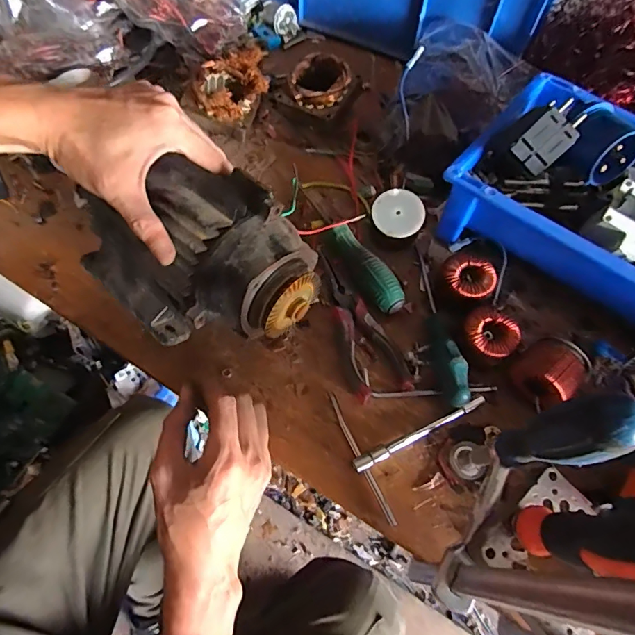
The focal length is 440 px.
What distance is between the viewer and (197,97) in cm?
50.1

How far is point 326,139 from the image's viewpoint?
0.537 metres

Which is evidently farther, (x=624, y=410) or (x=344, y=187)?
(x=344, y=187)

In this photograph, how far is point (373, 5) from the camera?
0.598m

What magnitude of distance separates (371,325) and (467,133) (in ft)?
0.828

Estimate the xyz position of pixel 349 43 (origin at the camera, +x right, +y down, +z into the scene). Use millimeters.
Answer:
(47, -406, 646)

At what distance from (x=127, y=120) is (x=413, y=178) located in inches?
12.57

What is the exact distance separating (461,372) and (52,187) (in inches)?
19.04

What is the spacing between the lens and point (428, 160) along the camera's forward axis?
0.489 meters

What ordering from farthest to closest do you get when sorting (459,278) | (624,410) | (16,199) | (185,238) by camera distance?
(16,199), (459,278), (185,238), (624,410)

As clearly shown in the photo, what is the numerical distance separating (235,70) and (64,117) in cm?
29.2

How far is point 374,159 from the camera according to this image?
52.3cm

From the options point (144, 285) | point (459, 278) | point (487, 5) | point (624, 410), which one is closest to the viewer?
point (624, 410)

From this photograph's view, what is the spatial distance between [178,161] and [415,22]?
0.452m

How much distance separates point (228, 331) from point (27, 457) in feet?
1.475

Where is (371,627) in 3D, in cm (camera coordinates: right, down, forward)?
(5.6, 32.4, 45.6)

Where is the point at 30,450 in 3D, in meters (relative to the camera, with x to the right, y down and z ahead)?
(-0.416, 0.193, 0.633)

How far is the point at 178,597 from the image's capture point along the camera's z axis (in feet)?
0.975

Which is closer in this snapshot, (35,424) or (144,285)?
(144,285)

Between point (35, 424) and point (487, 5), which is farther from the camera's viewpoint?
point (35, 424)

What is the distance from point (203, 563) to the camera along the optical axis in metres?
0.303

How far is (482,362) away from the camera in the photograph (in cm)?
38.8

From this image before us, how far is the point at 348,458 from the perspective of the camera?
357 mm
